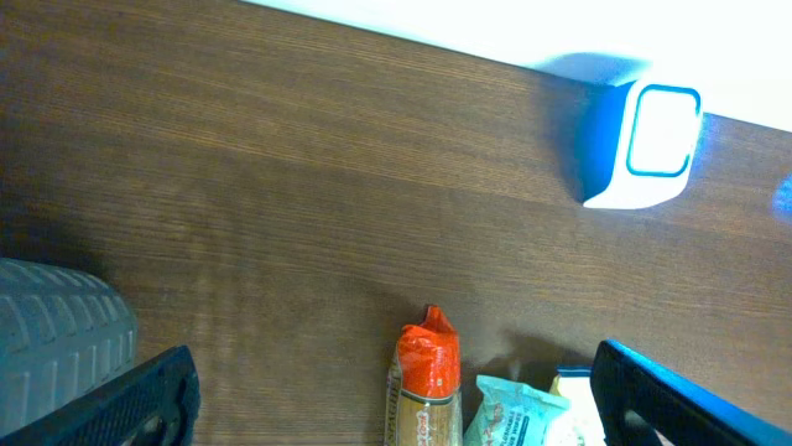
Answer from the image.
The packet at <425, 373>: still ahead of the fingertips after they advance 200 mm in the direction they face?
no
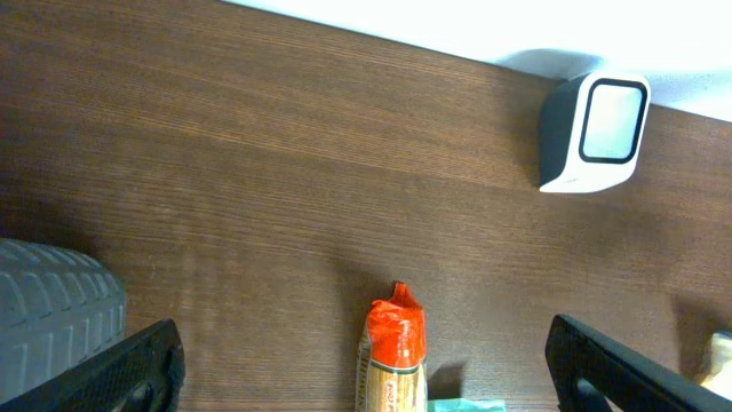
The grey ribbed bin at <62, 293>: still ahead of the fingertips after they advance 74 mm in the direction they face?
yes
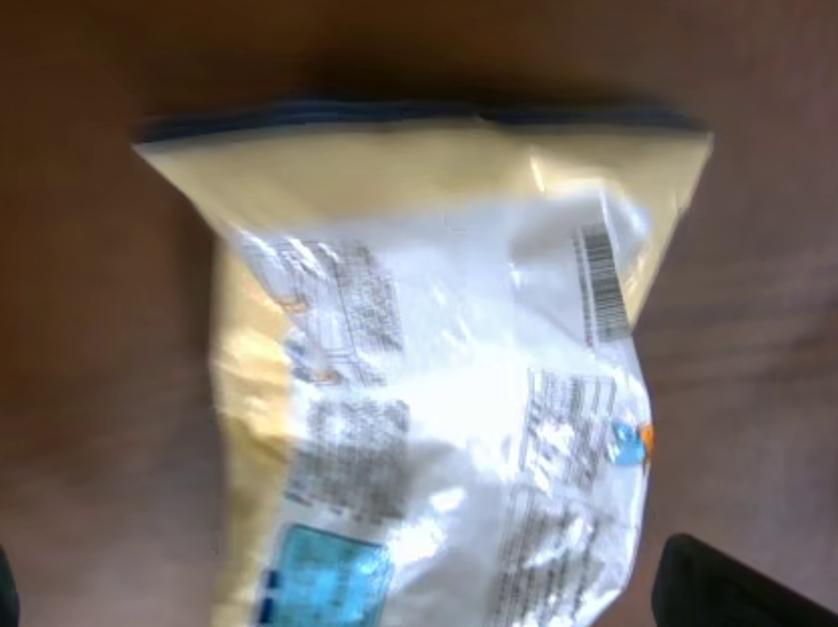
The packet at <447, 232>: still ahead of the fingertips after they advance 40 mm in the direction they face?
yes
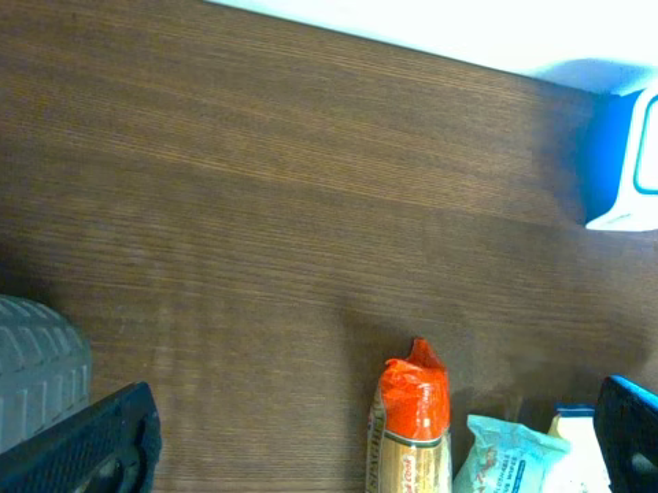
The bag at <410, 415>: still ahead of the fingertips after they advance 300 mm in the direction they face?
no
